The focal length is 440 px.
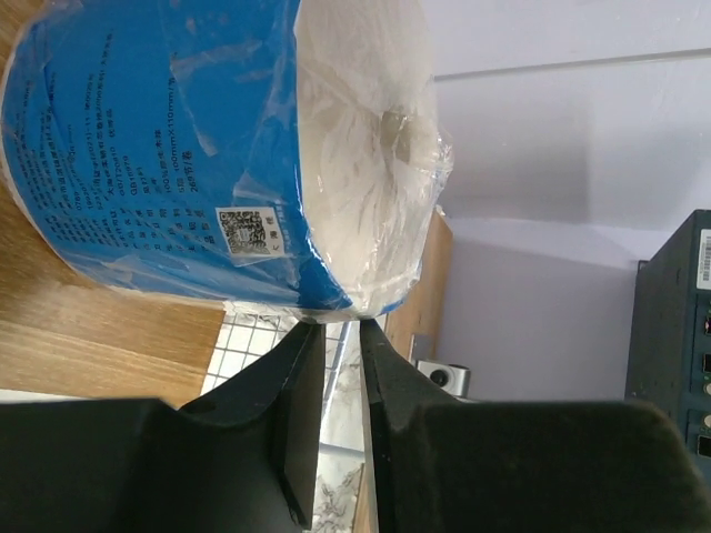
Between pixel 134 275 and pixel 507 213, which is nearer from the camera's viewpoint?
pixel 134 275

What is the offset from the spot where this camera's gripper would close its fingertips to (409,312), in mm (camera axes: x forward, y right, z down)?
(392, 70, 32)

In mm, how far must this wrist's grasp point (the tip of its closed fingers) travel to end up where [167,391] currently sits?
93

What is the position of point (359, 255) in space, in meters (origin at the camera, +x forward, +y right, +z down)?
(0.116, 0.000, -0.004)

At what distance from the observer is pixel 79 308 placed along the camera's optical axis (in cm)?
14.9

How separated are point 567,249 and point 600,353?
6.31 inches

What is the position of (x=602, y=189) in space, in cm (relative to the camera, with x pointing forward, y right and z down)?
(53.0, 30.0, -10.1)

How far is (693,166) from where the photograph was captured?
1.423 feet

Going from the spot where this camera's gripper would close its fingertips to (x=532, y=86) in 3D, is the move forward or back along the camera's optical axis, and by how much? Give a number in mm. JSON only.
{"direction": "forward", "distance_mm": 212}

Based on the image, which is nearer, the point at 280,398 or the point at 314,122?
the point at 280,398

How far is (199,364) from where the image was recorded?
0.669 feet

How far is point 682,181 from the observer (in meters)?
0.469

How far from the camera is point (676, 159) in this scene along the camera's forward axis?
43.0cm

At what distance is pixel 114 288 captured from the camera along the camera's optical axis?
16.0cm

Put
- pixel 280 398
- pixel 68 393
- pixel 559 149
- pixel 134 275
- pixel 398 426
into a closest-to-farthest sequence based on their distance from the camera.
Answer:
1. pixel 398 426
2. pixel 280 398
3. pixel 134 275
4. pixel 68 393
5. pixel 559 149

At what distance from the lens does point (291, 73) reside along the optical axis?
0.280 feet

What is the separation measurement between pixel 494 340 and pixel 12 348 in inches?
24.95

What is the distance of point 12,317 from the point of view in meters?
0.131

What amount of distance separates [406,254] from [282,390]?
0.068 meters

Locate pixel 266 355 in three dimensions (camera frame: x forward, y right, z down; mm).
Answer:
(103, -22, 20)

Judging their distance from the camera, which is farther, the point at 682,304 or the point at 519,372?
the point at 519,372

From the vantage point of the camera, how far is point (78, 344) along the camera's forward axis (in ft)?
0.494

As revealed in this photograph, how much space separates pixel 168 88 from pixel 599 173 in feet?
1.689

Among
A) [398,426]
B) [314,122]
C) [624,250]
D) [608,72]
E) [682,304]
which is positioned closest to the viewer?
[398,426]

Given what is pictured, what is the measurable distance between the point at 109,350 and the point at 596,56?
1.185ft

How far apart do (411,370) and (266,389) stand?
31mm

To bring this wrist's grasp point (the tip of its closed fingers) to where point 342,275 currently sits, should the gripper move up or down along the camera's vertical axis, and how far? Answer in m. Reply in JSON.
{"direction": "up", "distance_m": 0.018}
